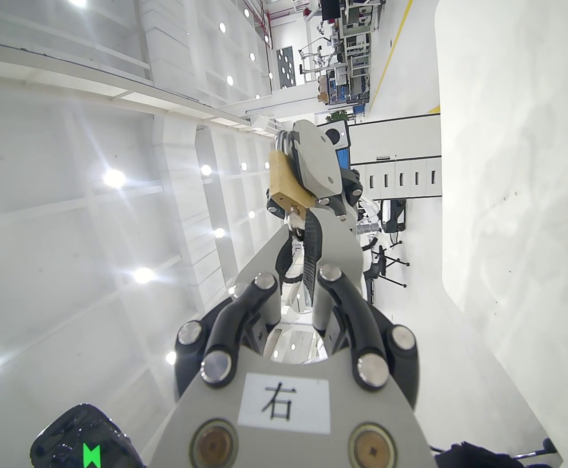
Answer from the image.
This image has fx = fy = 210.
The distance from the surface at 373,391 to the surface at 70,286 is 390.5cm.
The distance from the surface at 253,415 to the surface at 73,274 is 388.9cm.
The distance from the surface at 381,390 to the surface at 64,156 is 401.4cm.
Out of the surface at 70,286 and the surface at 253,415, the one further from the camera is the surface at 70,286.
The depth of the surface at 381,390 is 6.5cm.
